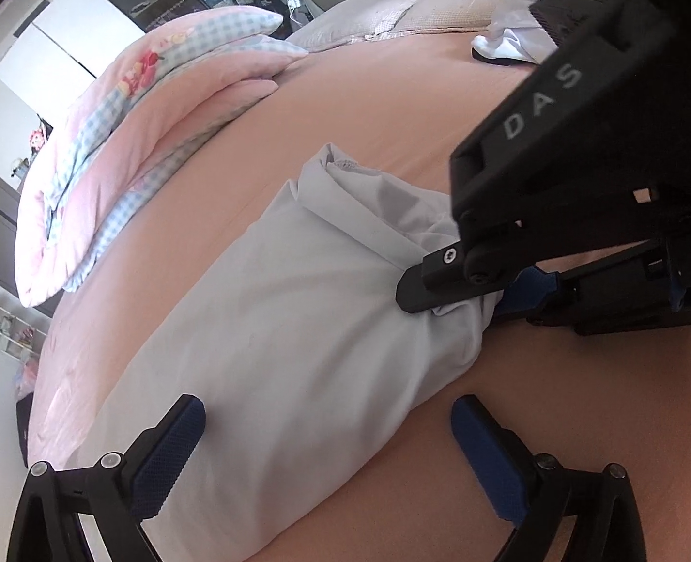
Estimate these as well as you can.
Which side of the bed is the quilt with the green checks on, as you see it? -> The quilt's checks are light blue rather than green, and it is on the left.
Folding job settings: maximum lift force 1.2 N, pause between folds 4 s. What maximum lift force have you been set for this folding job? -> The maximum lift force is set to 1.2 N.
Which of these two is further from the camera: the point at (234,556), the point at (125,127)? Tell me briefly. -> That would be the point at (125,127).
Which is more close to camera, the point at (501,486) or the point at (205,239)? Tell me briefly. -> The point at (501,486).
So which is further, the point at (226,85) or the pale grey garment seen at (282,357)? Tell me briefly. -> I think the point at (226,85).
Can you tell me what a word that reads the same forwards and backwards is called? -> A palindrome
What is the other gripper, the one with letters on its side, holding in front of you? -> A pale grey piece of fabric
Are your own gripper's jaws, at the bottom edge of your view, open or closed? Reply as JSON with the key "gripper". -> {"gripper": "open"}
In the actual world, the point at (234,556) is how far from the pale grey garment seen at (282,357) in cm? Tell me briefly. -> Roughly 11.9 centimetres.
